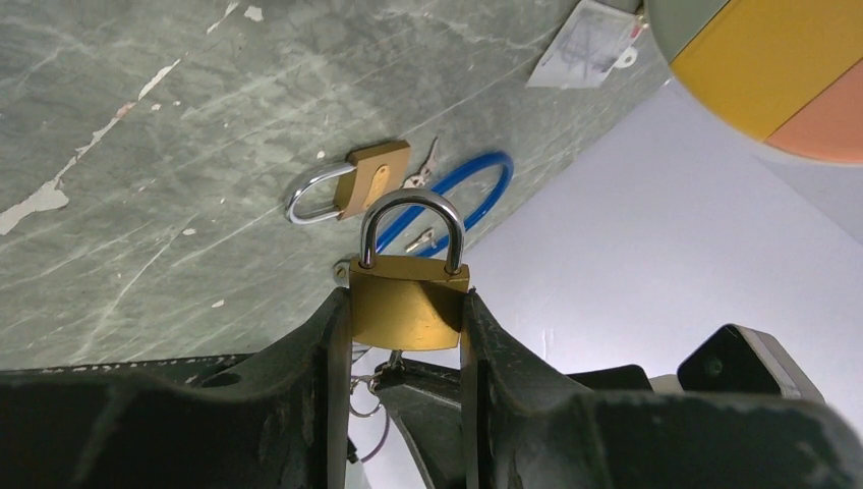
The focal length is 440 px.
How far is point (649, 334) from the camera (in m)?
0.714
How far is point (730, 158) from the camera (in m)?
0.733
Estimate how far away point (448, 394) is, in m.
0.161
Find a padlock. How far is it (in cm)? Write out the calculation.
Location: (408, 289)
Opposite edges: (350, 269), (468, 269)
Apparent size = 468 − 350 = 118 px
Physical size ≈ 3.6 cm
Distance = focal length × physical size / apparent size = 440 × 3.6 / 118 = 13.4 cm
